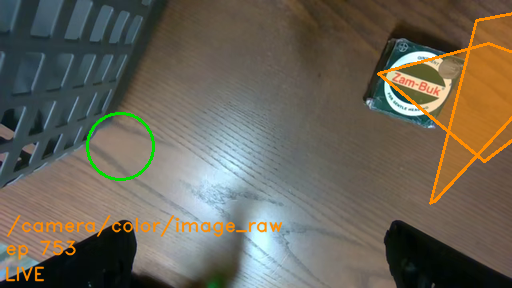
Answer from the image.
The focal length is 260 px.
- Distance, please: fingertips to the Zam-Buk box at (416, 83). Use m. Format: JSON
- {"value_m": 0.213}
